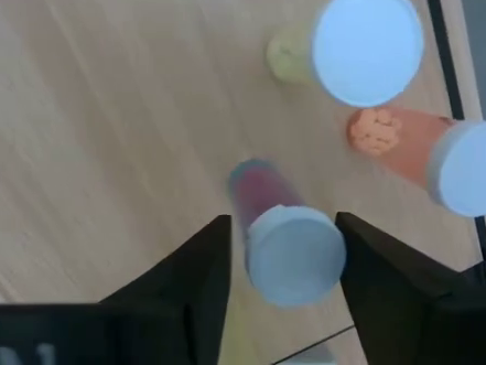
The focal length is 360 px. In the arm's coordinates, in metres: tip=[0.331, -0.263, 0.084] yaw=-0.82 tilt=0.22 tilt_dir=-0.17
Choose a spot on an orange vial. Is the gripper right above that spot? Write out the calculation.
Orange vial: at (439, 161)
Spot straight below the gripper: (283, 229)
Error right in the image ≈ 0.037 m
Error up in the image ≈ 0.023 m
Image right, in the arm's axes = (cos(yaw), sin(yaw)) = (cos(-0.82), sin(-0.82)) = (0.682, -0.731)
Image up, in the arm's axes = (-sin(yaw), cos(yaw)) = (0.731, 0.682)
Move = error right × image right + error up × image up = 0.037 × (0.682, -0.731) + 0.023 × (0.731, 0.682) = (0.042, -0.011) m
Goal = tip + move = (0.331, -0.263) + (0.042, -0.011) = (0.373, -0.274) m
Distance to move = √(0.042² + (-0.011)²) = 0.043 m
Lined up (within 0.02 m)? 0.043 ≥ 0.02, so no
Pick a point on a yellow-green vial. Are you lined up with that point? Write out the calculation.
Yellow-green vial: at (366, 43)
Spot straight below the gripper: (283, 229)
Error right in the image ≈ 0.012 m
Error up in the image ≈ 0.052 m
Image right, in the arm's axes = (cos(yaw), sin(yaw)) = (cos(-0.82), sin(-0.82)) = (0.682, -0.731)
Image up, in the arm's axes = (-sin(yaw), cos(yaw)) = (0.731, 0.682)
Move = error right × image right + error up × image up = 0.012 × (0.682, -0.731) + 0.052 × (0.731, 0.682) = (0.046, 0.027) m
Goal = tip + move = (0.331, -0.263) + (0.046, 0.027) = (0.377, -0.236) m
Distance to move = √(0.046² + 0.027²) = 0.053 m
Lined up (within 0.02 m)? 0.053 ≥ 0.02, so no
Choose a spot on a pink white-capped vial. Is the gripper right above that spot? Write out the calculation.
Pink white-capped vial: at (277, 233)
Spot straight below the gripper: (283, 229)
Error right in the image ≈ -0.007 m
Error up in the image ≈ 0.006 m
Image right, in the arm's axes = (cos(yaw), sin(yaw)) = (cos(-0.82), sin(-0.82)) = (0.682, -0.731)
Image up, in the arm's axes = (-sin(yaw), cos(yaw)) = (0.731, 0.682)
Move = error right × image right + error up × image up = -0.007 × (0.682, -0.731) + 0.006 × (0.731, 0.682) = (0.000, 0.009) m
Goal = tip + move = (0.331, -0.263) + (0.000, 0.009) = (0.331, -0.254) m
Distance to move = √(0.000² + 0.009²) = 0.009 m
Lined up (within 0.02 m)? 0.009 < 0.02, so yes
